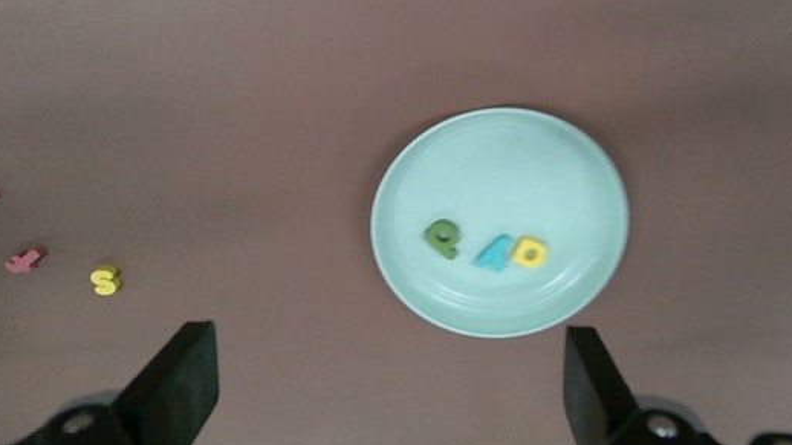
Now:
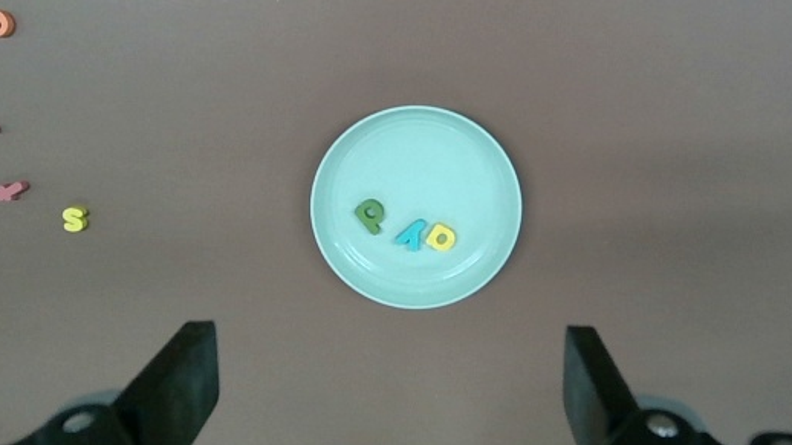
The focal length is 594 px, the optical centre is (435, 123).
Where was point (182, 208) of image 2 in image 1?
[223, 255]
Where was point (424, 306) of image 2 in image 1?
[520, 332]
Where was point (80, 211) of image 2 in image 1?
[109, 272]
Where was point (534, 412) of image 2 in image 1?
hidden
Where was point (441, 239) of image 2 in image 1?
[530, 254]
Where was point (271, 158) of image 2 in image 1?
[316, 187]
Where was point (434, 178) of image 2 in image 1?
[515, 186]
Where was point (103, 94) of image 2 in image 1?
[104, 139]
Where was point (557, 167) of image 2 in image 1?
[663, 154]
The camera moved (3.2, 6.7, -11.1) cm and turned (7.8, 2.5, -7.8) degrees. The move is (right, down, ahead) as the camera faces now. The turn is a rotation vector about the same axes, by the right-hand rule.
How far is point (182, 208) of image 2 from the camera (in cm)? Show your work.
Same point in image 1: (223, 255)
Lens distortion: small
Without the rotation = (223, 255) rotated by (-7.8, -2.5, 7.8) degrees = (162, 312)
Disparity in y = 312 - 208 = 104 px
Pixels from centre = 312 - 123 = 189 px
Depth = (focal length × move down - pixels from centre × move ahead) / disparity = (594 × 6.7 - 189 × (-11.1)) / 104 = (3979.8 - (-2097.9)) / 104 = 6077.7 / 104 = 58.4 cm
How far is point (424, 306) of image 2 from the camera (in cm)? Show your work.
Same point in image 1: (520, 332)
Lens distortion: small
Without the rotation = (520, 332) rotated by (-7.8, -2.5, 7.8) degrees = (462, 435)
Disparity in y = 435 - 306 = 129 px
Pixels from centre = 435 - 123 = 312 px
Depth = (focal length × move down - pixels from centre × move ahead) / disparity = (594 × 6.7 - 312 × (-11.1)) / 129 = (3979.8 - (-3463.2)) / 129 = 7443 / 129 = 57.7 cm
